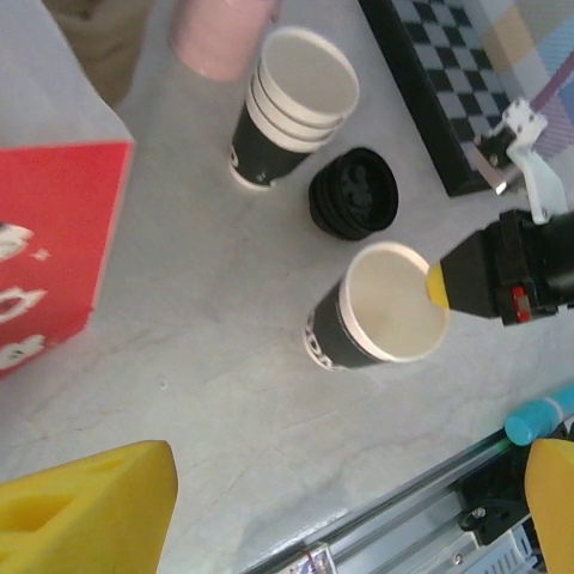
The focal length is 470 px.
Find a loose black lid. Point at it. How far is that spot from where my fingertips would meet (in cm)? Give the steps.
Where the fingertips would meet: at (351, 466), depth ≈ 9.3 cm
Loose black lid: at (353, 191), depth ≈ 49.9 cm
Ahead = object depth - fingertip depth = 49.9 - 9.3 = 40.6 cm
Right of the fingertips ≈ 0.6 cm
Down from the fingertips ≈ -13.8 cm
Straight-line distance = sqrt(ahead^2 + right^2 + down^2) = sqrt(40.6^2 + 0.6^2 + (-13.8)^2) = 42.9 cm
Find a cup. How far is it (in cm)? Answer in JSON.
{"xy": [378, 309], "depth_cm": 36.5}
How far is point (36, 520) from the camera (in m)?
0.072
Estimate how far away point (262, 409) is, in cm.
42.3
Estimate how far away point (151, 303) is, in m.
0.404
